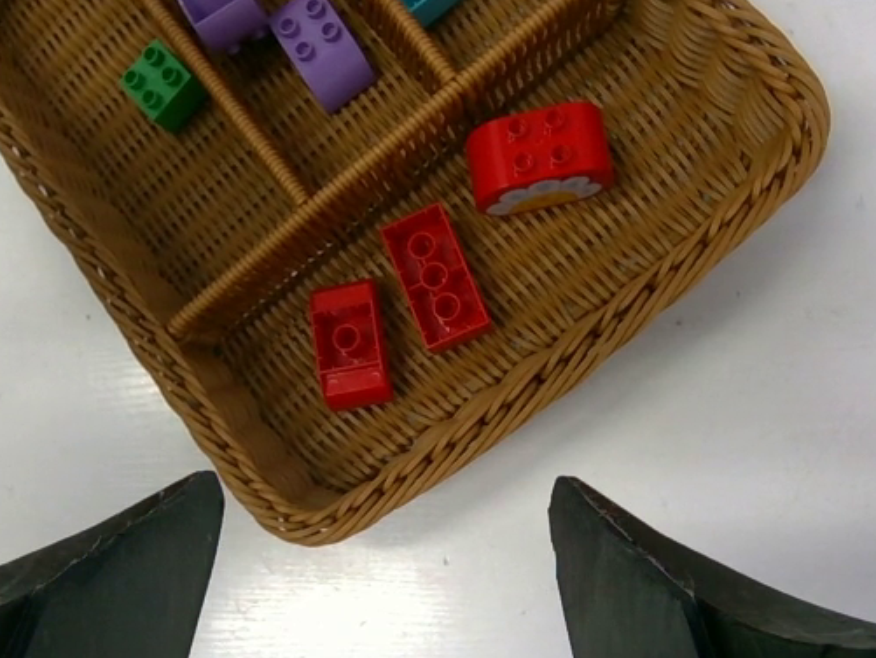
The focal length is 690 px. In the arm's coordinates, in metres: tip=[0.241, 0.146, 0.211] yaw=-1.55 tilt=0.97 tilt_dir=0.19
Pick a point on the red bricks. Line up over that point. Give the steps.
Red bricks: at (436, 277)
Where the gripper would land: (498, 472)
Gap right in the picture ~ -0.025 m
Gap up in the picture ~ 0.093 m
Picture right, in the arm's axes = (cos(yaw), sin(yaw)) = (cos(-1.55), sin(-1.55)) = (0.021, -1.000)
Picture up, in the arm's axes = (-sin(yaw), cos(yaw)) = (1.000, 0.021)
Move = gap right * picture right + gap up * picture up = -0.025 * (0.021, -1.000) + 0.093 * (1.000, 0.021) = (0.092, 0.027) m
New position = tip + move = (0.241, 0.146) + (0.092, 0.027) = (0.333, 0.173) m
Distance to move = sqrt(0.092**2 + 0.027**2) = 0.096 m
Lined up before the move (within 0.02 m)? 0.096 >= 0.02, so no
